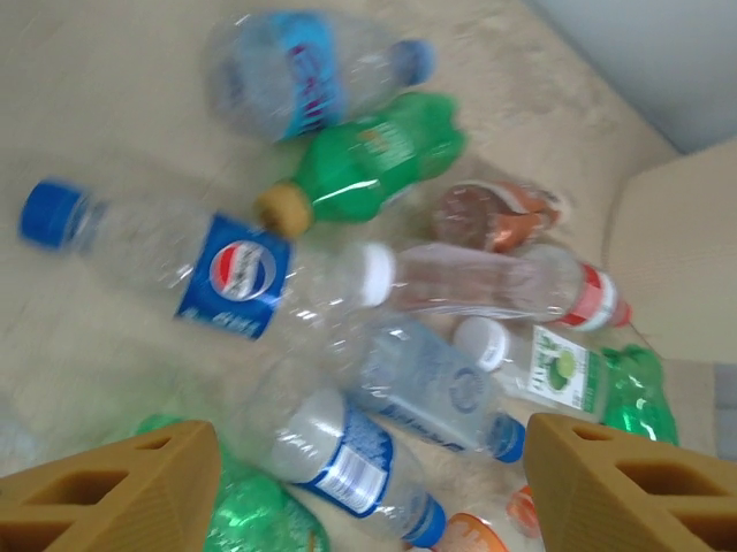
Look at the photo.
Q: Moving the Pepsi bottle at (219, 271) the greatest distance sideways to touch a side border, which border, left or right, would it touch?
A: right
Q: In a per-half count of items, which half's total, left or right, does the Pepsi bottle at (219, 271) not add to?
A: right
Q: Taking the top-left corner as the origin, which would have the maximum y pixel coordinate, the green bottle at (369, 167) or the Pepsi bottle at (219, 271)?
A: the Pepsi bottle
